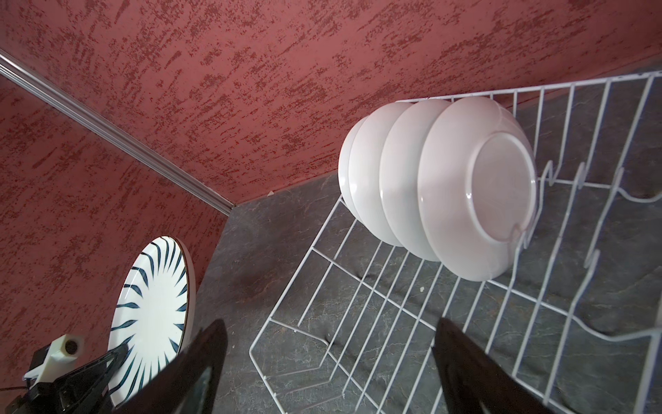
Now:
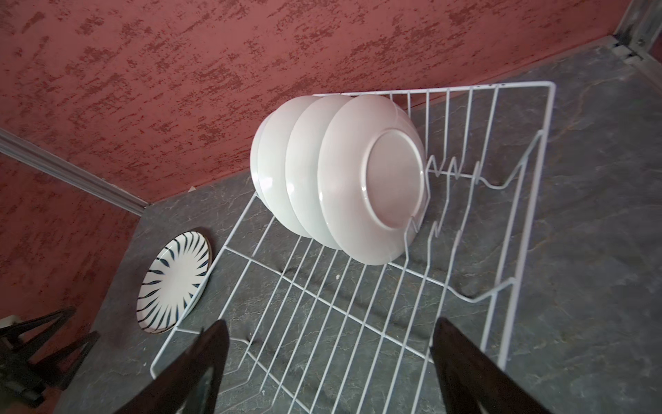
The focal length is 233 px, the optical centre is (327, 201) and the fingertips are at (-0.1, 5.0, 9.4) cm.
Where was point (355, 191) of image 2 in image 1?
[459, 199]
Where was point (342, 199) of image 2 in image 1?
[445, 206]
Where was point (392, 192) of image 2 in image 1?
[498, 202]
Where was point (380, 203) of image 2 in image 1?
[485, 213]
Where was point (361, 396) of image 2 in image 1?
out of view
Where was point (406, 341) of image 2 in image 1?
[515, 372]
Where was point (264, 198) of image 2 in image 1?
[352, 203]
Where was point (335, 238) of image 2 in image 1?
[433, 247]
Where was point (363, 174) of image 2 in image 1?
[469, 181]
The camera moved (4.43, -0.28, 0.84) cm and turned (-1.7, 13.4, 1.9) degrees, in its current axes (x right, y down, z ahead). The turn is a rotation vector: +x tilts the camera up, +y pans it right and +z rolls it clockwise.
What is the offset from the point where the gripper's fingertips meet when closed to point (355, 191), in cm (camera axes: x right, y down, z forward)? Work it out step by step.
In image 1: (459, 199)
Lens distortion: small
Corrected for the turn = (459, 199) rotated by (1.7, -13.4, -1.9) degrees = (394, 189)
Disparity in x = 394 − 355 = 39 px
Pixels from centre = 394 − 327 = 67 px
Depth = (focal length × move right − pixels from centre × move ahead) ÷ disparity = (233 × 4.43 − 67 × 0.84) ÷ 39 = (1032.19 − 56.28) ÷ 39 = 975.91 ÷ 39 = 25.0 cm
Right of the camera ≈ 3.0 cm
Down from the camera ≈ -0.9 cm
Offset = (right, down, depth) − fingertips = (3.0, -0.9, 25.0) − (-0.1, 5.0, 9.4) = (3.1, -5.9, 15.6) cm
Is that point where the fingertips would close? no
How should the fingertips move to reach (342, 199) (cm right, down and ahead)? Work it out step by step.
In image 1: (445, 206)
Lens distortion: small
Corrected for the turn = (445, 206) rotated by (1.7, -13.4, -1.9) degrees = (383, 196)
Disparity in x = 383 − 342 = 41 px
Pixels from centre = 383 − 327 = 56 px
Depth = (focal length × move right − pixels from centre × move ahead) ÷ disparity = (233 × 4.43 − 56 × 0.84) ÷ 41 = (1032.19 − 47.04) ÷ 41 = 985.15 ÷ 41 = 24.0 cm
Right of the camera = (x − centre x) × depth ÷ focal length = (342 − 327) × 24.0 ÷ 233 = 1.5 cm
Down from the camera = (y − centre y) × depth ÷ focal length = (199 − 201) × 24.0 ÷ 233 = -0.2 cm
Offset = (right, down, depth) − fingertips = (1.5, -0.2, 24.0) − (-0.1, 5.0, 9.4) = (1.6, -5.2, 14.6) cm
Is that point where the fingertips would close? no
